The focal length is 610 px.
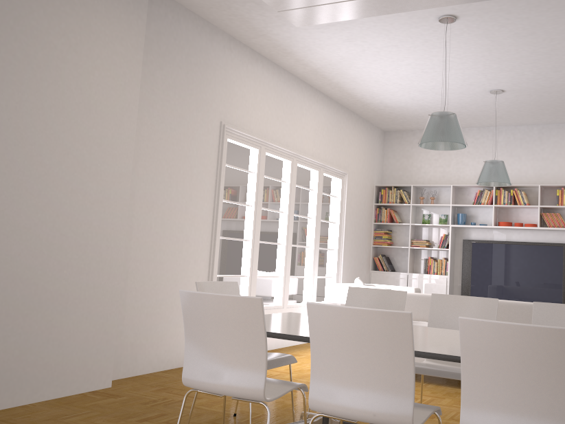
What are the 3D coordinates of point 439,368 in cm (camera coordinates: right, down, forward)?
(100, 100, 388)

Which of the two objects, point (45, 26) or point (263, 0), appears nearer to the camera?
point (45, 26)

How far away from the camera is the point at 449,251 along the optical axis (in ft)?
31.8

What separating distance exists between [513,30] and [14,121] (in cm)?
460

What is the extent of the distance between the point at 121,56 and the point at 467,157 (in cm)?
672

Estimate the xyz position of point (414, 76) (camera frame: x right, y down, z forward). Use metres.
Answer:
(1.67, -1.71, 7.58)

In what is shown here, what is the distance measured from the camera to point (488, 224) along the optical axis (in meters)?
9.69

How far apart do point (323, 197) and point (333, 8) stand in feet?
12.6

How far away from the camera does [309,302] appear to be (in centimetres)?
264

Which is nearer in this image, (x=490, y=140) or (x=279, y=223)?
(x=279, y=223)

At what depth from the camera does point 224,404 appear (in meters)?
3.38

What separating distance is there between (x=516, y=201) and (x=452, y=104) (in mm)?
2036

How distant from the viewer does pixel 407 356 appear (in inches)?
97.0

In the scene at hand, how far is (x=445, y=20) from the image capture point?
5.74 m

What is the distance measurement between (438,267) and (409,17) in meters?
5.05

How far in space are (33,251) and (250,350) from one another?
2.20 m

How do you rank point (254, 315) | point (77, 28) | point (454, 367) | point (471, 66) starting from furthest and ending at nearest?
point (471, 66)
point (77, 28)
point (454, 367)
point (254, 315)

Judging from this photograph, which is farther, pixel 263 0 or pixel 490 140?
pixel 490 140

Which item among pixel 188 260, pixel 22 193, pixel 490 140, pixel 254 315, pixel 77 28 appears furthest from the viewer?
pixel 490 140

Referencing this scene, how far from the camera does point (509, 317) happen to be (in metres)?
5.54

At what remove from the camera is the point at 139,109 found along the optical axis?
5.45m

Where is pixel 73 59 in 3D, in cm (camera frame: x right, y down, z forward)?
(-156, -114, 457)

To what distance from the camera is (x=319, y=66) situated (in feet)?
24.5
